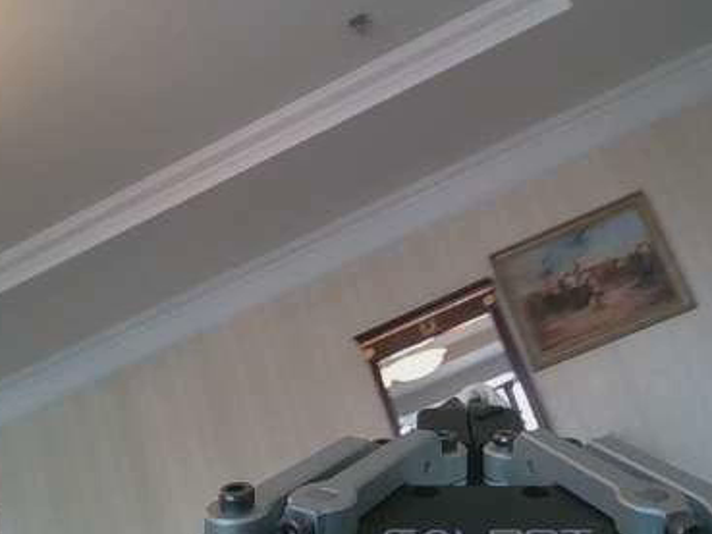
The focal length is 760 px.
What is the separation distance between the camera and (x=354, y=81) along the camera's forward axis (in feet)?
9.807

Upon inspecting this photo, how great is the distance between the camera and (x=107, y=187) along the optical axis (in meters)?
3.185

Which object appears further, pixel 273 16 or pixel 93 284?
pixel 93 284

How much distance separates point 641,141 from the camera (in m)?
3.566

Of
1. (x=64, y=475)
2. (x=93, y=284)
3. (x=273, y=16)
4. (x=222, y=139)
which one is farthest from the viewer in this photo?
(x=64, y=475)

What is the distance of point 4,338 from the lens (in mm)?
3938

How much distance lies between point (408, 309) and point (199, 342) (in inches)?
46.84

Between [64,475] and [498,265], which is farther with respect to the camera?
[64,475]

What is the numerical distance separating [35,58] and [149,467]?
251.5 cm

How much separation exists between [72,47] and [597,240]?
7.892ft

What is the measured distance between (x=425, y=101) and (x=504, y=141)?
30.38 inches

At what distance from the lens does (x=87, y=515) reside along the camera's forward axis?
4.266 metres

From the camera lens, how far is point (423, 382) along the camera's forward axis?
369.4 centimetres

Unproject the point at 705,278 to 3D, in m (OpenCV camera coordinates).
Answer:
(1.606, 0.055, 3.350)

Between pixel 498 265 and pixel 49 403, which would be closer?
pixel 498 265

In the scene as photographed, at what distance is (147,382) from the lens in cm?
428.6

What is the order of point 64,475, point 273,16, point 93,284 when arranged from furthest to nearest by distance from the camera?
point 64,475
point 93,284
point 273,16

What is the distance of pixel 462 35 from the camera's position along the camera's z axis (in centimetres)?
288.8

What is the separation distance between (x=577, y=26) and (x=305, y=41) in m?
1.106

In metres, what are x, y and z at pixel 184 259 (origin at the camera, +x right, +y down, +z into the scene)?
(-0.829, -0.039, 3.776)

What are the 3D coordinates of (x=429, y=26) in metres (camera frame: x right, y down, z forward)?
(0.280, -0.917, 2.837)

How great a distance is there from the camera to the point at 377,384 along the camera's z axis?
3746mm

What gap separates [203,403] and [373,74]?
2087 millimetres
